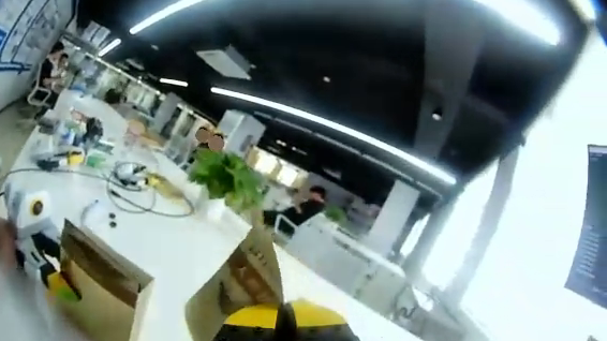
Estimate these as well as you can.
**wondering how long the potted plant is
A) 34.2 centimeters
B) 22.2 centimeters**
A

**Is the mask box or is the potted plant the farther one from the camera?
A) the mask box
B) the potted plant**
B

